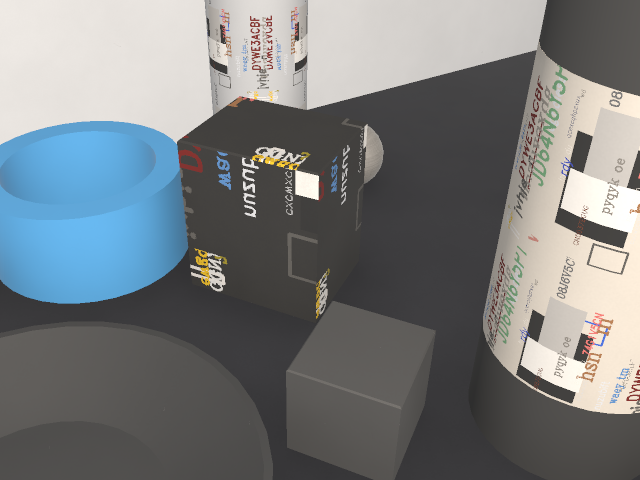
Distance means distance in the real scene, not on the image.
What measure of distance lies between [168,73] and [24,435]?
1.156 ft

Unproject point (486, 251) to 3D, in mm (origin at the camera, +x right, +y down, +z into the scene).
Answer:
(90, 6, 378)

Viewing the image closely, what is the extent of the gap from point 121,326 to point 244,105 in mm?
120

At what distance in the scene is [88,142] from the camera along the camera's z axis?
38.5cm

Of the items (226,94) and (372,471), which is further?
(226,94)

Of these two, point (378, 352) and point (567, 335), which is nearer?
point (567, 335)

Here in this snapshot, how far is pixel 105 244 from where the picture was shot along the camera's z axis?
32.2cm

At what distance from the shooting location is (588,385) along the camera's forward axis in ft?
0.751

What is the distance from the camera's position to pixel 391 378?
242mm

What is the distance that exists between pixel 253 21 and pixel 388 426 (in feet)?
0.827

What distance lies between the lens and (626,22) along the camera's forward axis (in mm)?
171

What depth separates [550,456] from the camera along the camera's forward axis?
252 mm

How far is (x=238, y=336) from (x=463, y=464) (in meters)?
0.115

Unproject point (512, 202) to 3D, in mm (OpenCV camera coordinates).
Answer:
(64, -12, 231)

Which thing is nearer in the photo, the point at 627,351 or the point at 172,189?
the point at 627,351

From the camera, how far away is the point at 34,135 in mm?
376

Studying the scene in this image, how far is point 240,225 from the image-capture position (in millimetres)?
314
